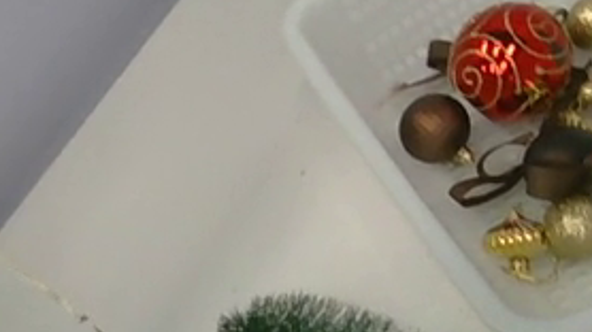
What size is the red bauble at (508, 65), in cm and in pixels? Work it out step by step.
Real size ≈ 7.2 cm
Edges: (479, 109), (545, 10)
Apparent size = √((545 - 479)² + (109 - 10)²) = 119 px
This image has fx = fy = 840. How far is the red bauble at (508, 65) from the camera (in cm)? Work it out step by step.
Distance from the camera = focal length · real size / apparent size = 840 · 7.2 / 119 = 50.8 cm
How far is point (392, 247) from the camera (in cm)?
57.2
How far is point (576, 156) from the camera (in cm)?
48.4
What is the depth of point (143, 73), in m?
0.84
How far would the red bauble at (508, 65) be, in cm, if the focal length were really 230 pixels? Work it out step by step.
Distance from the camera = focal length · real size / apparent size = 230 · 7.2 / 119 = 13.9 cm
